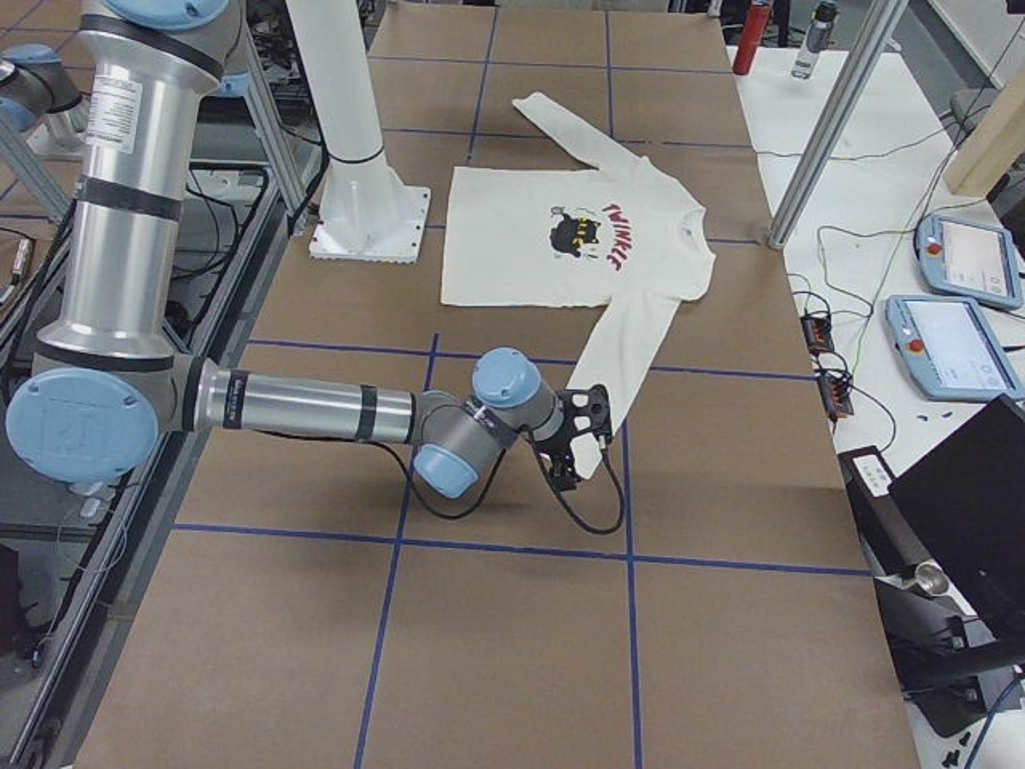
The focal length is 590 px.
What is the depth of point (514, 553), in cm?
100.9
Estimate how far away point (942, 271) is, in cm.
150.2
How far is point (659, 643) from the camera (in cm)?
92.9
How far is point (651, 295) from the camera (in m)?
1.335
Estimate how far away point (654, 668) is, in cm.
90.9
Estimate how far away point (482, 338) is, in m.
1.276
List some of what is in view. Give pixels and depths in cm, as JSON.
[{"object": "clear grey water bottle", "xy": [819, 31], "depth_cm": 197.5}, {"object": "wooden beam", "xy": [995, 146], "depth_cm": 159.5}, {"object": "small orange circuit board", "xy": [815, 327], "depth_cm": 138.1}, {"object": "red water bottle", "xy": [755, 26], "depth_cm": 196.9}]
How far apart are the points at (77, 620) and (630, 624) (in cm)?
158.9
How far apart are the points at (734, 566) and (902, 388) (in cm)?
67.3
